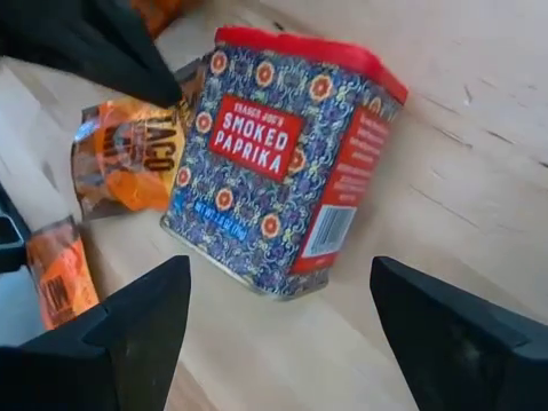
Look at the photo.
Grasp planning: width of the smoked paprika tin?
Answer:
71 millimeters
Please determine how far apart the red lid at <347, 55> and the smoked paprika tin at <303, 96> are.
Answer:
17 millimeters
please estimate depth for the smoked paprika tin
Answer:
116 millimeters
